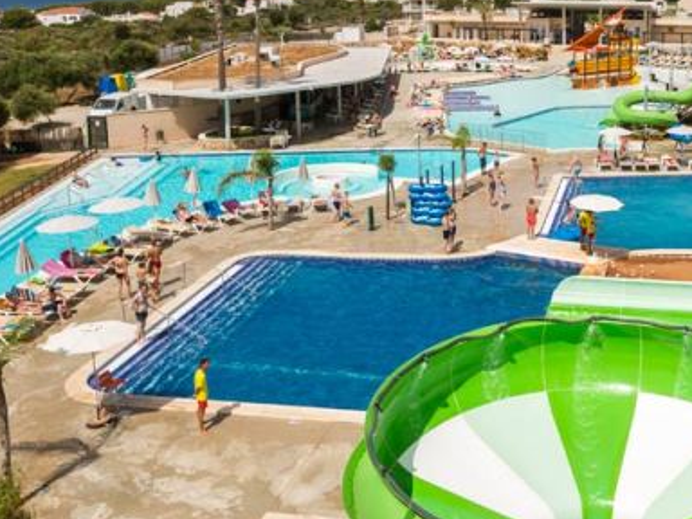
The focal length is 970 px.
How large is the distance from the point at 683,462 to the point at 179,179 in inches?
1161

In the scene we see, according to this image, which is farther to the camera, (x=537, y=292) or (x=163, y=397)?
(x=537, y=292)

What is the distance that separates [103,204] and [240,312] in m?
5.97

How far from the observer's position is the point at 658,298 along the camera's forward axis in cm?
1621

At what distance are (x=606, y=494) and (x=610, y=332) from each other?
1.78 metres

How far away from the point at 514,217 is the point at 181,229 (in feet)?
30.7

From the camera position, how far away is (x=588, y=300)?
1627cm

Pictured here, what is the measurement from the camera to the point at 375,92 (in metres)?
56.4

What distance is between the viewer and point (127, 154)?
136 ft

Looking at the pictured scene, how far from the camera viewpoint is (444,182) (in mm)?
31628

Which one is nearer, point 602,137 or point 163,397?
point 163,397

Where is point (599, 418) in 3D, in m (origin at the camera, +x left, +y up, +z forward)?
(-2.83, -1.80, 10.56)

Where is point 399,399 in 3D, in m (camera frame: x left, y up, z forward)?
(-0.56, -1.43, 9.96)

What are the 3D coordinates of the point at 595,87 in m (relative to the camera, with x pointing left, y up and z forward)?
(-15.67, 10.92, 59.40)

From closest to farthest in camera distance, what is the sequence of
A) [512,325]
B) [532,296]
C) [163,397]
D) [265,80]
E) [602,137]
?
1. [512,325]
2. [163,397]
3. [532,296]
4. [602,137]
5. [265,80]

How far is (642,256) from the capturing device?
22.9 meters

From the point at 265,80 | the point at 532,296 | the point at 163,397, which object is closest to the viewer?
the point at 163,397

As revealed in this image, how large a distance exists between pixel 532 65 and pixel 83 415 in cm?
5926

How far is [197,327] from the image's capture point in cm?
2121

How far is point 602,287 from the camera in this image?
16.6m

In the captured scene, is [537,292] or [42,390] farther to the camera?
[537,292]

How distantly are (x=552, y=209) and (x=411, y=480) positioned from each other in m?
20.1

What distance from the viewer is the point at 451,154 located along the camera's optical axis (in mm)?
39305
